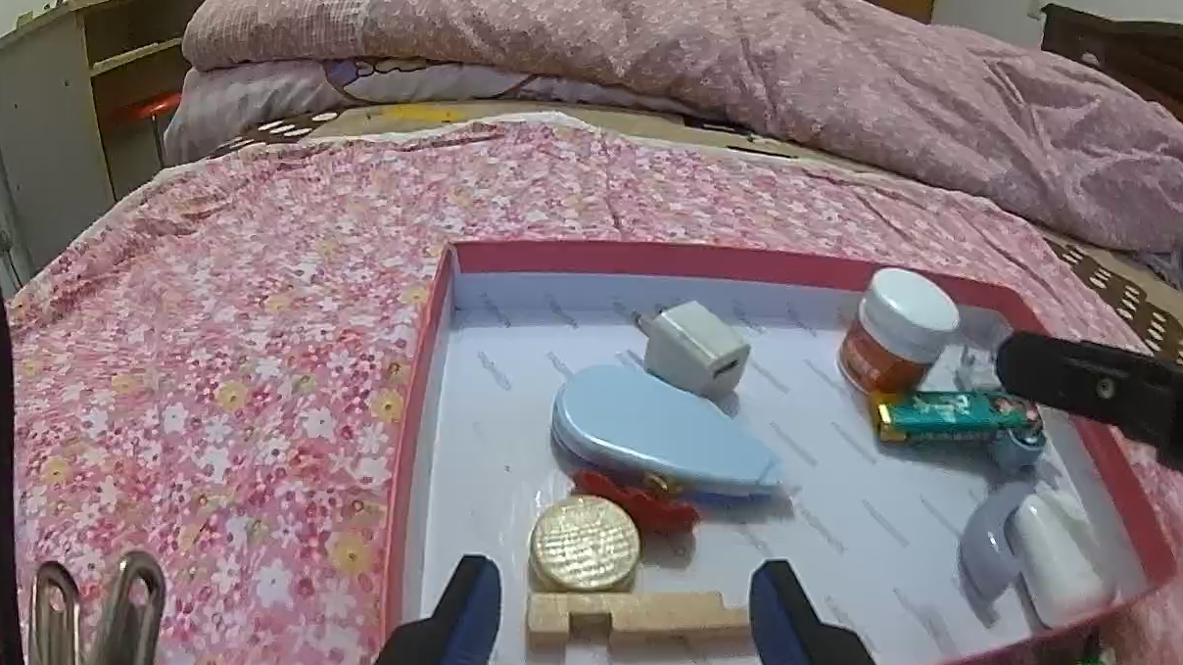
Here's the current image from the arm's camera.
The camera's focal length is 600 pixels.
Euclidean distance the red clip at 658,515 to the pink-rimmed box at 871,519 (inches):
3.2
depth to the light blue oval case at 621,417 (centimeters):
19.2
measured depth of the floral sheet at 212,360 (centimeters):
20.0
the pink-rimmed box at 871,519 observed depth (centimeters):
19.6
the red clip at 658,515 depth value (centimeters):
17.3
